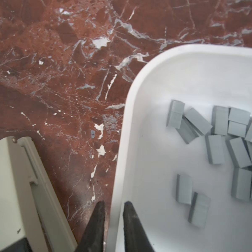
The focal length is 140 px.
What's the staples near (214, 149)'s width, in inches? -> 0.6 in
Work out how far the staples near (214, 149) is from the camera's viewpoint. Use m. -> 0.142 m
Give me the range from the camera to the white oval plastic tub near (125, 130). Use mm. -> 93 mm
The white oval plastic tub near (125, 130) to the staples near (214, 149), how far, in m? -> 0.108 m
